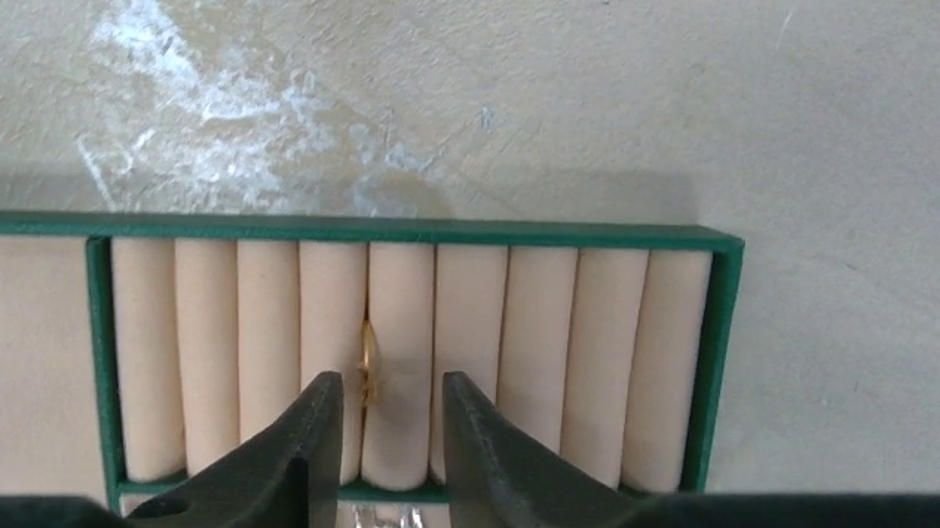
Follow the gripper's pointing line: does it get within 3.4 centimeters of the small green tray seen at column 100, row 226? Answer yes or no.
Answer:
no
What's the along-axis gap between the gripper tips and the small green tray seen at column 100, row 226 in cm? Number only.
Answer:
2.6
